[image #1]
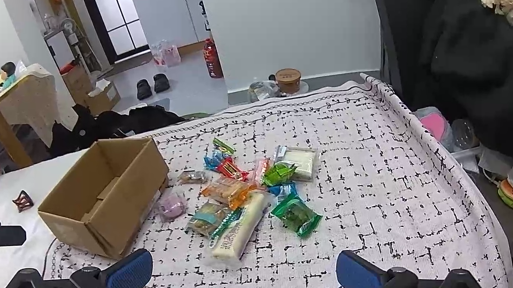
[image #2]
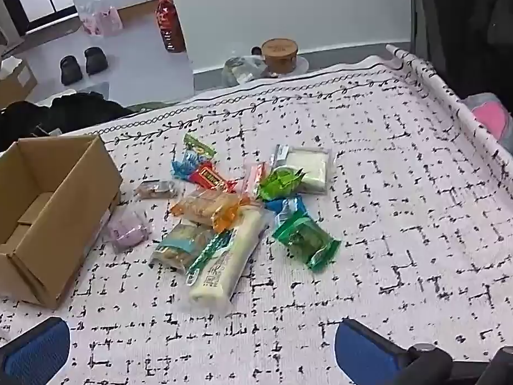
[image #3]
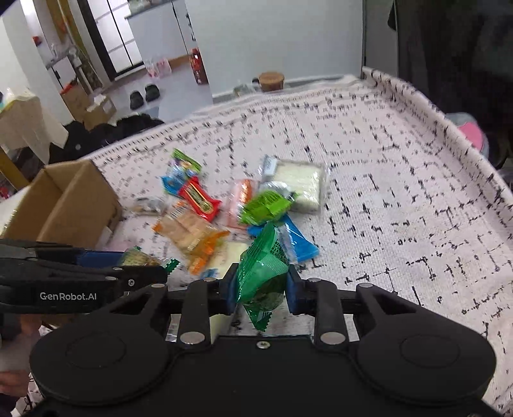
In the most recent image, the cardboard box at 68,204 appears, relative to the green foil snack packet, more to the left.
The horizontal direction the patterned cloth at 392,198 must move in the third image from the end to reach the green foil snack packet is left.
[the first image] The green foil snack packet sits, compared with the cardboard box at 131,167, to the right in the photo.
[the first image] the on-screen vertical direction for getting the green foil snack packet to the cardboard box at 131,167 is up
